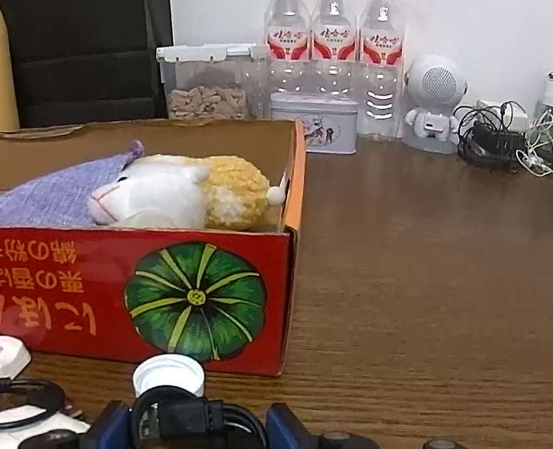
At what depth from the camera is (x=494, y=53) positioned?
64.3 centimetres

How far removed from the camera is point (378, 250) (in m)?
0.341

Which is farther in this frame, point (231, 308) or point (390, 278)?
point (390, 278)

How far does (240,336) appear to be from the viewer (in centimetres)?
19.9

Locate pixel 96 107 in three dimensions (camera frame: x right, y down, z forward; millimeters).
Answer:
(-227, -159, 590)

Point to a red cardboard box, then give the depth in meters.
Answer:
(42, 285), 0.195 meters

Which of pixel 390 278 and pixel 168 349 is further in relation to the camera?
pixel 390 278

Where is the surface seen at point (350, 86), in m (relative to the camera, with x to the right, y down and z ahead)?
(0.102, -0.185, 0.630)

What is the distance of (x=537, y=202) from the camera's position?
1.553ft

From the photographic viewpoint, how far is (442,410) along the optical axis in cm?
19.4

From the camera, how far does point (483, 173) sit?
559mm

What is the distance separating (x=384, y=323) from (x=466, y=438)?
0.087 meters

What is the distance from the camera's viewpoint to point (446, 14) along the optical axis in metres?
0.628

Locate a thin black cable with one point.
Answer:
(10, 402)

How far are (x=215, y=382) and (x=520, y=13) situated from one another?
694mm

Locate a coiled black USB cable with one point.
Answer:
(205, 448)

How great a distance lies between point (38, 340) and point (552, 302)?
1.017 feet

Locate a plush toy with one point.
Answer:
(179,194)

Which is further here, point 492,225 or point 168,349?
point 492,225

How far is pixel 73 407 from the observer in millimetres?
182

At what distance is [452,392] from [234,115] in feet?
1.426
